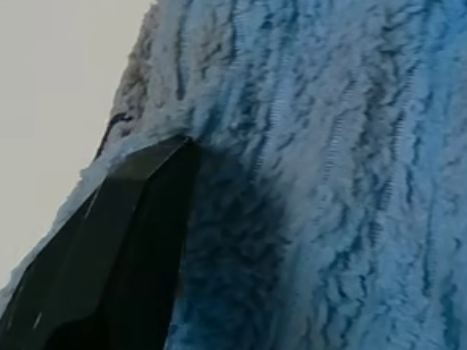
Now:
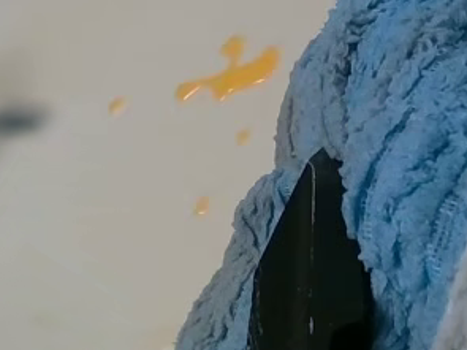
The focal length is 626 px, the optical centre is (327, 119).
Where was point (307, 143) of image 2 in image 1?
moved
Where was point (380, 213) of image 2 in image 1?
on the gripper
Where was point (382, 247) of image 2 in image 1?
moved
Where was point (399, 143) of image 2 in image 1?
moved
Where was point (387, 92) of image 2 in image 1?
moved
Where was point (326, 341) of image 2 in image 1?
on the gripper
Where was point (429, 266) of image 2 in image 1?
on the gripper
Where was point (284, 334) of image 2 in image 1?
on the gripper
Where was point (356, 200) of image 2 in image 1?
on the gripper
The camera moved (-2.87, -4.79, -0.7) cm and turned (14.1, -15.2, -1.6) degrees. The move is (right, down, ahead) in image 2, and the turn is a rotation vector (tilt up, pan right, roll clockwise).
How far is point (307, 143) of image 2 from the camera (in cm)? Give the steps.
Match in image 1: it moved, so can't triangulate
Depth by eye ~ 12.1 cm
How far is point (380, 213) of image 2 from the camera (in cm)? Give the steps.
Match in image 1: it moves with the camera, so can't triangulate
Depth by eye ~ 9.0 cm
